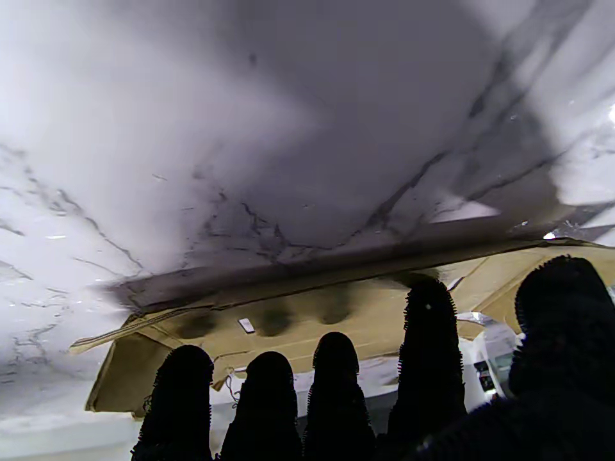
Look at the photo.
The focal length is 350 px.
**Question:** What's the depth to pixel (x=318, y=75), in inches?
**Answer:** 2.2 in

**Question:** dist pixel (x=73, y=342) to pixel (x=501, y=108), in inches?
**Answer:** 6.8 in

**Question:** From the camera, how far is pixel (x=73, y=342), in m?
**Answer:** 0.150 m

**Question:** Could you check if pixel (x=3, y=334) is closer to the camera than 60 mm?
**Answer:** no

